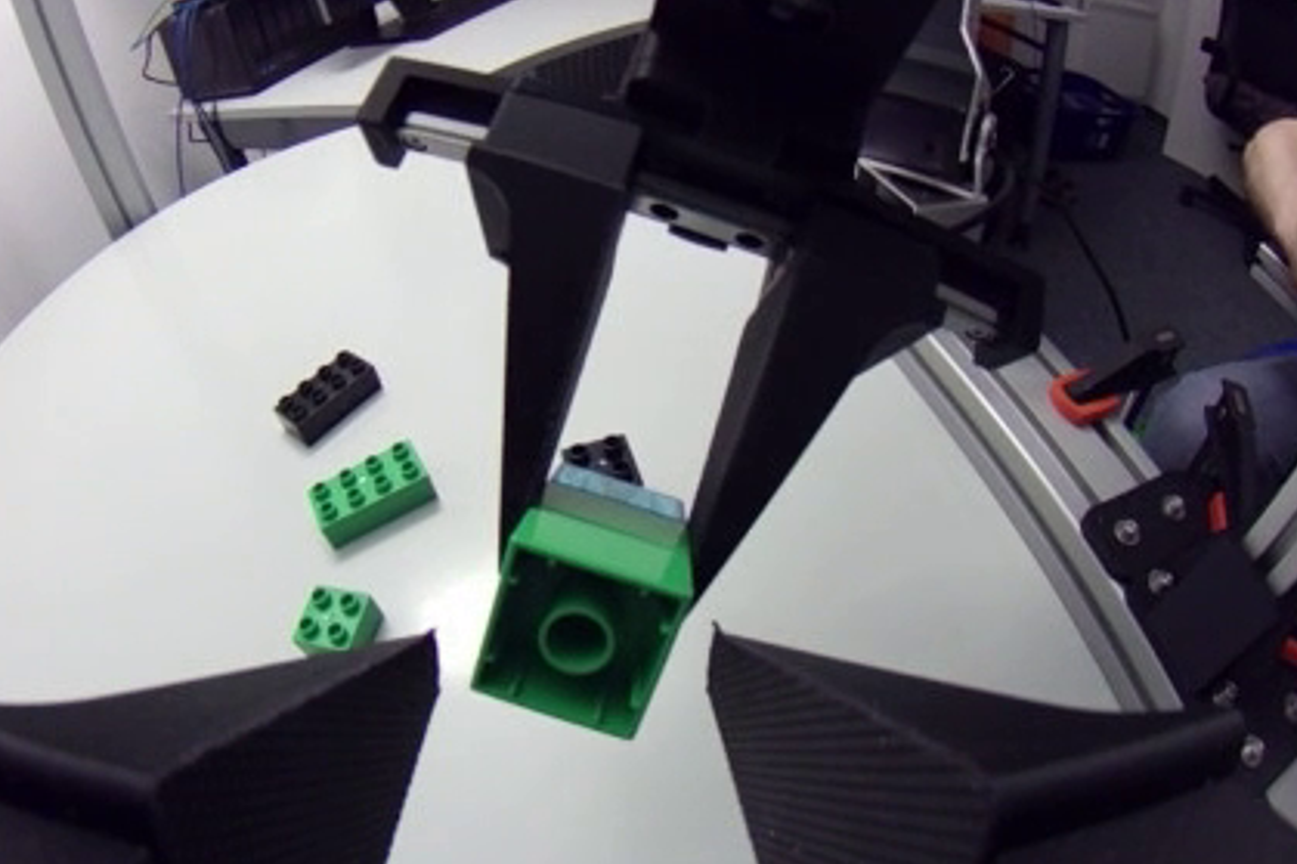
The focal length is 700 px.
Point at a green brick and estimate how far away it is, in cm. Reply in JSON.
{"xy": [595, 593], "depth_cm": 12.0}
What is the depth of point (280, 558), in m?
0.358
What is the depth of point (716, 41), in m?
0.113
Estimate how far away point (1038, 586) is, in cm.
28.0
